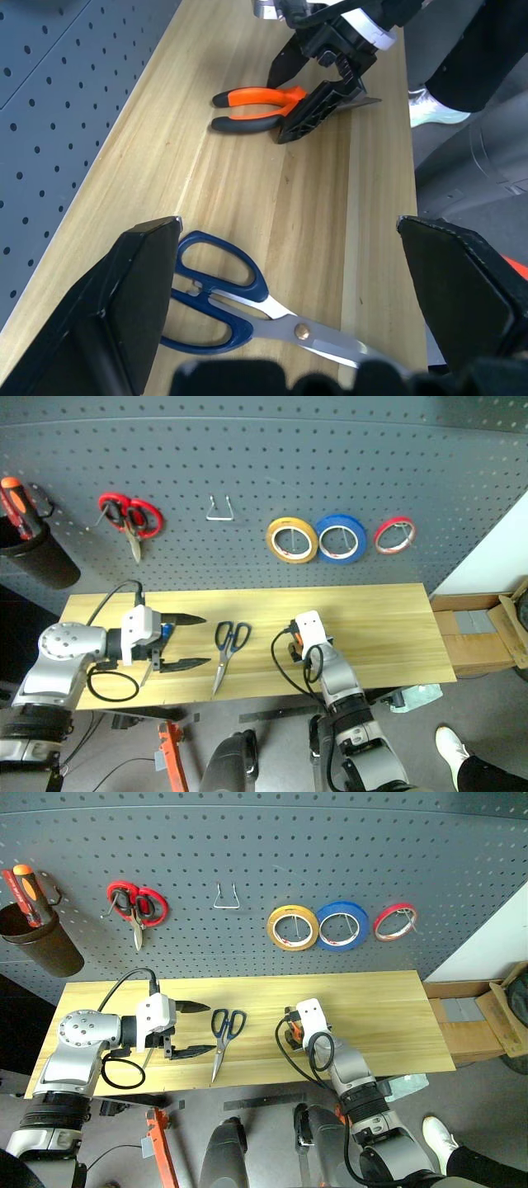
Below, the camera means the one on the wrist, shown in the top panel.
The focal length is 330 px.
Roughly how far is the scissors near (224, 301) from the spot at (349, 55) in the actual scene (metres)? 0.203 metres
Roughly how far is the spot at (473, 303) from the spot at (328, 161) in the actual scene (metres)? 0.222 metres
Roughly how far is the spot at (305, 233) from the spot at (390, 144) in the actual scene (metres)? 0.117 metres
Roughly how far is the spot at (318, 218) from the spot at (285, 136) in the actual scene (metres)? 0.083 metres
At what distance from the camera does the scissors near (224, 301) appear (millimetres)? 230 millimetres
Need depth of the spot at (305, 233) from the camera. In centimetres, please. 25.0 centimetres
